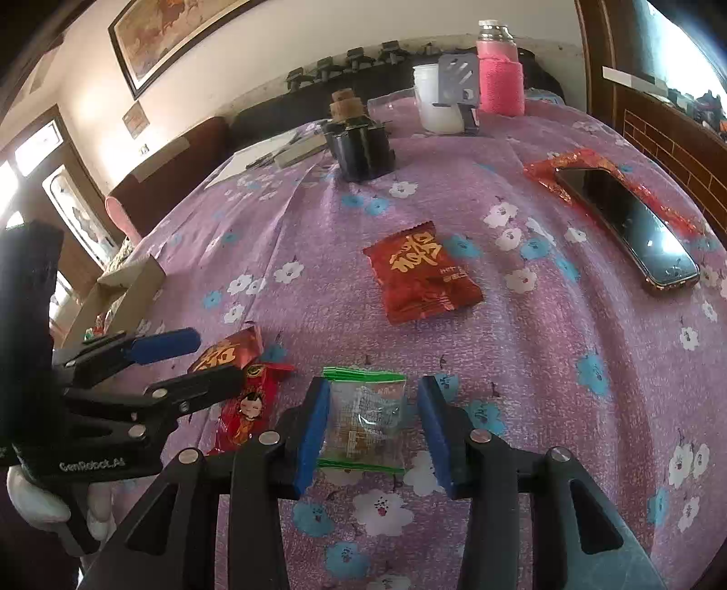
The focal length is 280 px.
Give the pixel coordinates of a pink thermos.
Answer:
[497, 73]

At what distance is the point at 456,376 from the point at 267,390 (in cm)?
9.6

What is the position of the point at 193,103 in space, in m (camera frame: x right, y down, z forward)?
(-1.256, -1.485, 1.262)

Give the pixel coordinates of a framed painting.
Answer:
(181, 41)

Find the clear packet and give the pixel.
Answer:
[363, 419]

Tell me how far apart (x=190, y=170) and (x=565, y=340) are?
5.740ft

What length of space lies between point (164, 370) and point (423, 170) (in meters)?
0.302

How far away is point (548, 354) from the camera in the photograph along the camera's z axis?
11.6 cm

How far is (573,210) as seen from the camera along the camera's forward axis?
17.0 centimetres

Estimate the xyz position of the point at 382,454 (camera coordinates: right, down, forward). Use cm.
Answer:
(0.5, 6.2, 11.1)

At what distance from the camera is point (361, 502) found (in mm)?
100

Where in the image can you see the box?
(122, 290)

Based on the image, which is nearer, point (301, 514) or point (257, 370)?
point (301, 514)

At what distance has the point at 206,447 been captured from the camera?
13.3 cm

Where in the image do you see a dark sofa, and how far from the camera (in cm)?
(191, 140), 115.5 cm

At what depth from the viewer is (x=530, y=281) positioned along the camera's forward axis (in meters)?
0.143

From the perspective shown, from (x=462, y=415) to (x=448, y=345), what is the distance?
0.052m

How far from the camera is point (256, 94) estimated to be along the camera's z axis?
4.089 ft

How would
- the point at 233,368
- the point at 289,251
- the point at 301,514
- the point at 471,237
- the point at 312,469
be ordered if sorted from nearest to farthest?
the point at 312,469, the point at 301,514, the point at 233,368, the point at 471,237, the point at 289,251

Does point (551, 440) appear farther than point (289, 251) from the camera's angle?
No

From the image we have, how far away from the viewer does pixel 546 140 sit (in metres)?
0.248

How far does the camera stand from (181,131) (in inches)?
56.67
